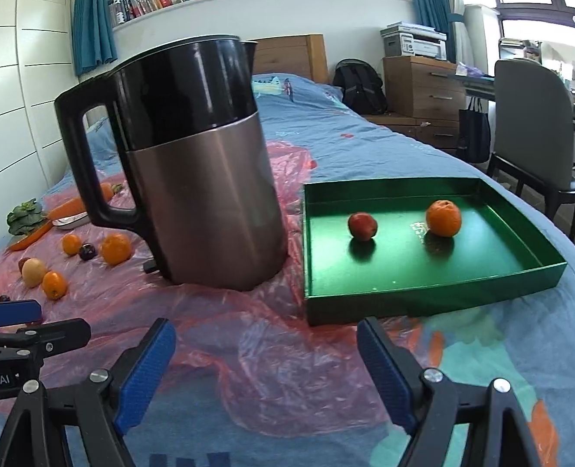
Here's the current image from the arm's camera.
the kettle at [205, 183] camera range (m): 0.20
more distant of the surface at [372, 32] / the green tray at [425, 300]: surface at [372, 32]
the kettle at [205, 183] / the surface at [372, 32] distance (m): 2.04
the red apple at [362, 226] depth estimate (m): 0.28
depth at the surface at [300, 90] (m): 1.26
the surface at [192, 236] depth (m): 0.22
